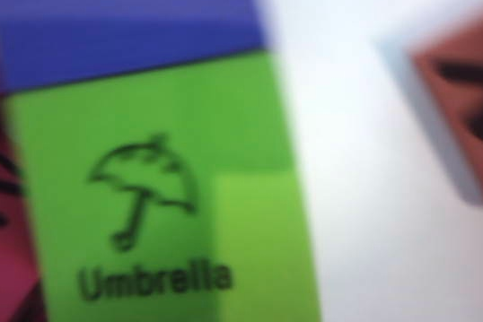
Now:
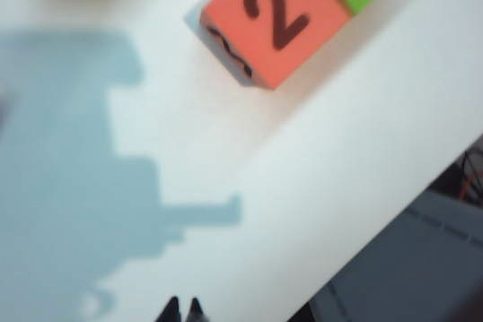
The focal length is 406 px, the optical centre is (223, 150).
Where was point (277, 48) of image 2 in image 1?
out of view
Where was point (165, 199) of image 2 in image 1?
out of view
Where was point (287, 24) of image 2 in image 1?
out of view
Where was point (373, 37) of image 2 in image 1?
out of view
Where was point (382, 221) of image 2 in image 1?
out of view
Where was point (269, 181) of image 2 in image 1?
out of view
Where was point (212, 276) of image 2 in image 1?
out of view
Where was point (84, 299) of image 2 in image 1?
out of view
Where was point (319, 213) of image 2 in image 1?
out of view
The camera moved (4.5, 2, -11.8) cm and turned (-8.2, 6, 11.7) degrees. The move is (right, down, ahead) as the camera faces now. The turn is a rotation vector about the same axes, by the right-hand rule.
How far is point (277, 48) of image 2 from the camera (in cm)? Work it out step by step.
Same point in image 1: out of view, so can't triangulate
Estimated depth ≈ 18.8 cm
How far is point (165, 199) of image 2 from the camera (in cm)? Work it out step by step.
Same point in image 1: out of view, so can't triangulate
Estimated depth ≈ 25.4 cm
